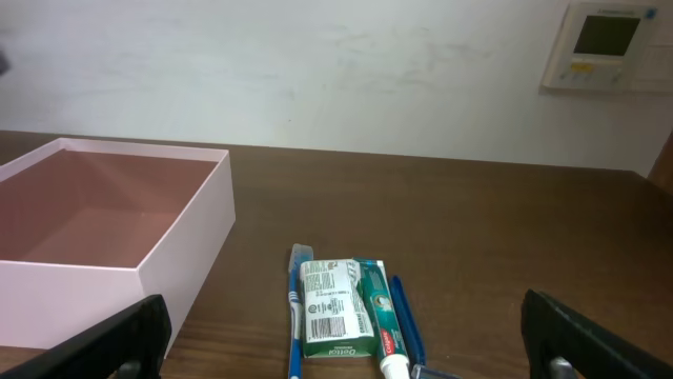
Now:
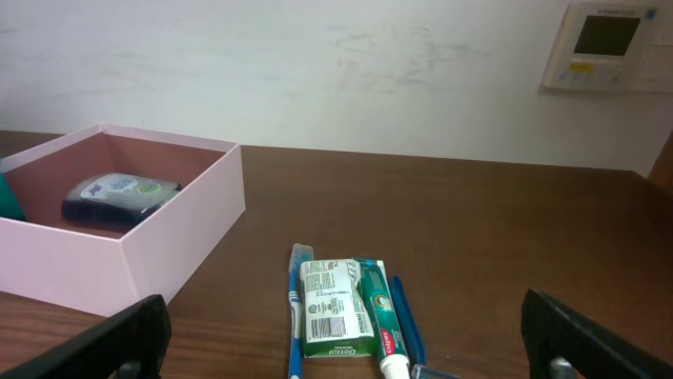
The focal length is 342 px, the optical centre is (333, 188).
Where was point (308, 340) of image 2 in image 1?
[308, 340]
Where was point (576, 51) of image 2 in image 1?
[576, 51]
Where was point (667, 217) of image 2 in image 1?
[667, 217]
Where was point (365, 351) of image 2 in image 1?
[365, 351]
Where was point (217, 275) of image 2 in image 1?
[216, 275]
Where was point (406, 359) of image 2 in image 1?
[406, 359]
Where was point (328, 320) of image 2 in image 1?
[328, 320]
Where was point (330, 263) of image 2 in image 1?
[330, 263]
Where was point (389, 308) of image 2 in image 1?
[389, 309]
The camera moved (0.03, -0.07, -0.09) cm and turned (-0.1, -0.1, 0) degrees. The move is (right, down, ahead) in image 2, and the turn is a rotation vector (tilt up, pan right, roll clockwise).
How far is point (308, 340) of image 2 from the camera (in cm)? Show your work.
Same point in image 1: (308, 340)
Lens distortion: small
With the camera's turn undone = (308, 340) rotated by (0.1, 0.1, 0) degrees = (309, 339)
Disparity in x = 309 - 308 = 1 px, too small to triangulate
Estimated depth: about 24.9 cm
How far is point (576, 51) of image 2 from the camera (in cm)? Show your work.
Same point in image 1: (576, 51)
Lens distortion: small
With the camera's turn undone = (576, 51) rotated by (0.1, 0.1, 0) degrees = (577, 50)
Disparity in x = 577 - 576 = 1 px, too small to triangulate
Estimated depth: about 53.1 cm
